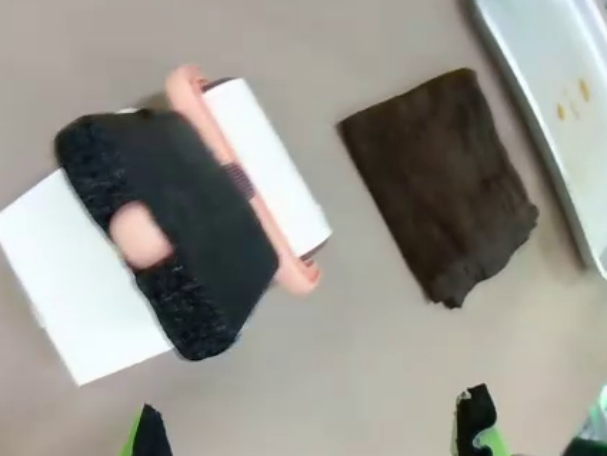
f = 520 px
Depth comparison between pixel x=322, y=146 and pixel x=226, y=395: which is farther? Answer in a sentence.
Of pixel x=322, y=146 and pixel x=226, y=395, the one with the larger depth is pixel x=322, y=146.

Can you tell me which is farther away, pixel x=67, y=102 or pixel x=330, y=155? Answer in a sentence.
Of pixel x=67, y=102 and pixel x=330, y=155, the more distant from the viewpoint is pixel x=330, y=155.

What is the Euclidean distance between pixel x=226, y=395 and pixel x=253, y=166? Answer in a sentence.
The Euclidean distance from pixel x=226, y=395 to pixel x=253, y=166 measures 13.7 cm.

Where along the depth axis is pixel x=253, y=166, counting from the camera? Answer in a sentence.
The depth of pixel x=253, y=166 is 26.5 cm.

